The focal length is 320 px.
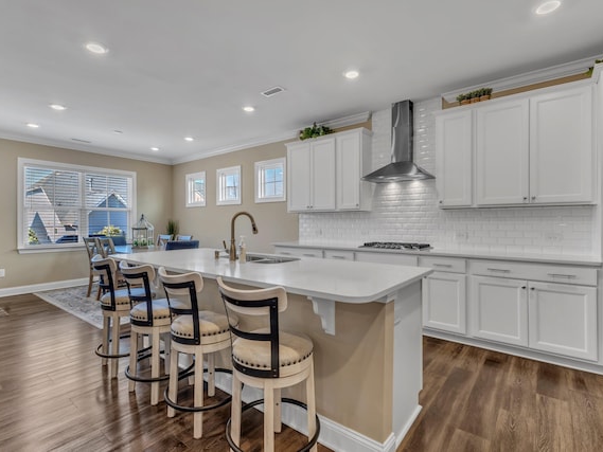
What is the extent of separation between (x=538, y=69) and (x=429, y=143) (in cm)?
119

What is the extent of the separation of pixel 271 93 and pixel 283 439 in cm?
335

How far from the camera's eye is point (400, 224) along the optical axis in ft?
14.0

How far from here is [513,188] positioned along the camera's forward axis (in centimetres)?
323

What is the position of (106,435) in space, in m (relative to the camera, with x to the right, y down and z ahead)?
(-1.14, 1.23, 1.86)

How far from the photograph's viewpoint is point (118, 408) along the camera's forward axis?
214cm

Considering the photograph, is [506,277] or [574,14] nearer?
[574,14]

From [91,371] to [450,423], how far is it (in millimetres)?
2757

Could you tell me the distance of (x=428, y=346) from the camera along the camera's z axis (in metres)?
3.26

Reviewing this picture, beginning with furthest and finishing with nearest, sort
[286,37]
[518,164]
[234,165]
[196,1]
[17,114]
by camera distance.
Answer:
[234,165], [17,114], [518,164], [286,37], [196,1]

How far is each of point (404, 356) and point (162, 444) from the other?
4.78 feet

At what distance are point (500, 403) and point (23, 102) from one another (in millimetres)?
5719

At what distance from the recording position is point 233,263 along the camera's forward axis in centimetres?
255

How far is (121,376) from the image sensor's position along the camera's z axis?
101 inches

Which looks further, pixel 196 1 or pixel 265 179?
pixel 265 179

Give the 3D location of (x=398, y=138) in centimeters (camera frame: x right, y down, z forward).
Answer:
(122, -111, 412)

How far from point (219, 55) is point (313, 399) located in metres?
2.81

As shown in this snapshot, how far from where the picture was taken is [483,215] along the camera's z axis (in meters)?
3.63

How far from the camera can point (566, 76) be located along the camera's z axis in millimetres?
3169

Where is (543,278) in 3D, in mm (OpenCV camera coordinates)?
(2092, 459, 2871)

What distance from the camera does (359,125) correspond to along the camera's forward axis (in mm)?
4608

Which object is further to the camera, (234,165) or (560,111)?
(234,165)

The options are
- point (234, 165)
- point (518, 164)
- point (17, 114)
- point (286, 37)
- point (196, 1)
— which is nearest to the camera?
point (196, 1)
